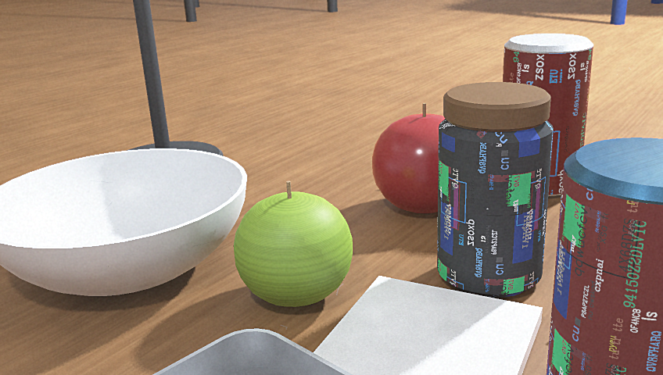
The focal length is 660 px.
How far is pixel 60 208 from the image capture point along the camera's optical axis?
1.605 feet

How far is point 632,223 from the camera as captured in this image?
23.3 cm

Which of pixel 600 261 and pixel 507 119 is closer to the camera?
pixel 600 261

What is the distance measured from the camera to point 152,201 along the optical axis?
51.3 centimetres

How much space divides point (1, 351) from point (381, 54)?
0.910 m

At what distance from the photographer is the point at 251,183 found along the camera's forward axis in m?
0.599

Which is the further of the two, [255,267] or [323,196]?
[323,196]

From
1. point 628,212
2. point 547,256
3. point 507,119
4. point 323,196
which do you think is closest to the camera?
point 628,212

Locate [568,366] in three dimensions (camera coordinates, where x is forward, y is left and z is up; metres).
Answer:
(0.272, -0.097, -0.073)

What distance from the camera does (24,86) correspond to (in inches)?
41.72

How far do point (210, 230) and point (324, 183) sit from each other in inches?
8.12

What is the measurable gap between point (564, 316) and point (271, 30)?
133.8 cm

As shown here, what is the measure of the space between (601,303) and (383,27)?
129.5 centimetres

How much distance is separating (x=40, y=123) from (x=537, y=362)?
704mm

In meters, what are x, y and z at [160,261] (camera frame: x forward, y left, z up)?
(0.381, 0.098, -0.042)

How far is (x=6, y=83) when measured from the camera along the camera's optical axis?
1.085 m

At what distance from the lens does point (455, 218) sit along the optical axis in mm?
384

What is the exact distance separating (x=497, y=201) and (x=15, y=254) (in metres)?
0.268

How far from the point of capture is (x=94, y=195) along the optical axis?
0.506 m

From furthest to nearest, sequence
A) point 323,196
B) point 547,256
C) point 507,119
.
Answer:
point 323,196 > point 547,256 > point 507,119

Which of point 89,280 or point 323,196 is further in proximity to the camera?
point 323,196

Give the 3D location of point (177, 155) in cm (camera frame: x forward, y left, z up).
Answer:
(51.3, 11.9, 2.4)

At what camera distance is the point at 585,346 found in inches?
10.27
